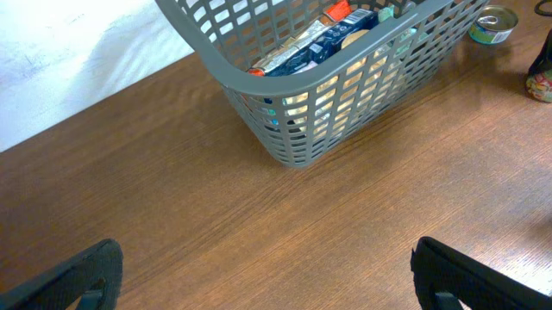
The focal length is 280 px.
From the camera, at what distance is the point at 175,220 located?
1.541ft

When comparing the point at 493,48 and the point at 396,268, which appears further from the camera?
the point at 493,48

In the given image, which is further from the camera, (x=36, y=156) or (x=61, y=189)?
(x=36, y=156)

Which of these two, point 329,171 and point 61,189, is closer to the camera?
point 329,171

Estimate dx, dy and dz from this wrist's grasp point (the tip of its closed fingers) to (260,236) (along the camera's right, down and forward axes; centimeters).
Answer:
(-2.4, 9.4, 34.8)

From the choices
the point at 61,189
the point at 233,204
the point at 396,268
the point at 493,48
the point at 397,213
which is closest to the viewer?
the point at 396,268

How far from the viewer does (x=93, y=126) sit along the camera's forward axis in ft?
1.912

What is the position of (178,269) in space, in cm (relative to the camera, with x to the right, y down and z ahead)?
(-15.3, 17.7, 43.4)

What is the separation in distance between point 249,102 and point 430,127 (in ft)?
1.207

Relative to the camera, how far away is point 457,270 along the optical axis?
0.069 meters

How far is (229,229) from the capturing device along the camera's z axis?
1.486 feet

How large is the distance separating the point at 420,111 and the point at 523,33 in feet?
0.989

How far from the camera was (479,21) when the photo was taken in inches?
21.83

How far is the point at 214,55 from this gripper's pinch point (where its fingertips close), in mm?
196

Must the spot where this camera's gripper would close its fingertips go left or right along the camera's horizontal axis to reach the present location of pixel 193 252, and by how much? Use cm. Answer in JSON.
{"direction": "left", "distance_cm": 13.1}

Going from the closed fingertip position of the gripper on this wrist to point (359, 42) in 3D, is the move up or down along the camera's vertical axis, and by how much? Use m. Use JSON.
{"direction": "up", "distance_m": 0.130}

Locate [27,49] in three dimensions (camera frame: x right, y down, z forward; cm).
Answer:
(-42.7, -18.2, 47.5)

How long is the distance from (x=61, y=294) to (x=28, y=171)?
0.657m

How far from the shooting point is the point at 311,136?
0.361m

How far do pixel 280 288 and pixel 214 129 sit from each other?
307mm

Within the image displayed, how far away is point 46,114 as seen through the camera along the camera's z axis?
571 millimetres

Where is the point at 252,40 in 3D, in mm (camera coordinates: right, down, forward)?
(-45, -214, 521)

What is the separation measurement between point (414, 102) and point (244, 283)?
1.431 feet

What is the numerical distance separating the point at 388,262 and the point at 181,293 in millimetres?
310

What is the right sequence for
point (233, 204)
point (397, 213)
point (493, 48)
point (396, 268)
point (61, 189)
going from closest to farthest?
point (396, 268), point (397, 213), point (233, 204), point (61, 189), point (493, 48)

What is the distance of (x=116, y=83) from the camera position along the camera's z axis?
60.6cm

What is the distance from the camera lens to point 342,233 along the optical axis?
0.431m
